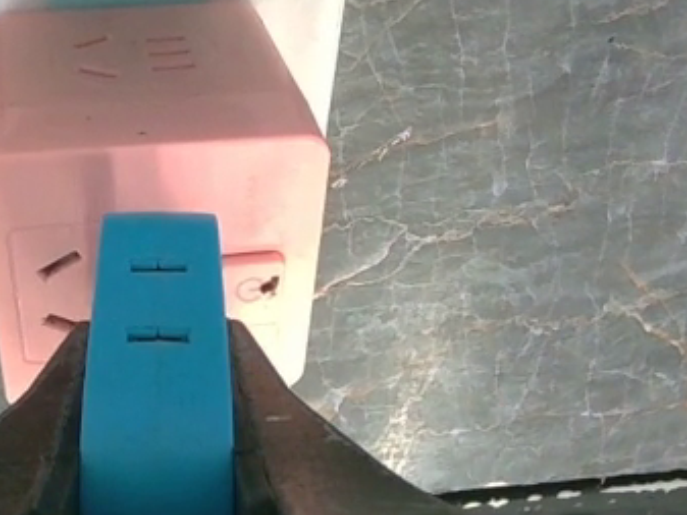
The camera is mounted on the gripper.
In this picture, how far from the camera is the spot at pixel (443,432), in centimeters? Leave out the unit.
35.7
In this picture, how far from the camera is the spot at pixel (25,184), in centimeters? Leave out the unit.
13.3
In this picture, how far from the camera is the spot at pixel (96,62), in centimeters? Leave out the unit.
15.5
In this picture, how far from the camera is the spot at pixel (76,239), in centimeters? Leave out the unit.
14.2
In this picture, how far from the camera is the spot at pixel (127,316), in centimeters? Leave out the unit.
10.4
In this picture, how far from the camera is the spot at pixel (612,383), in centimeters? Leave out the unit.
36.8
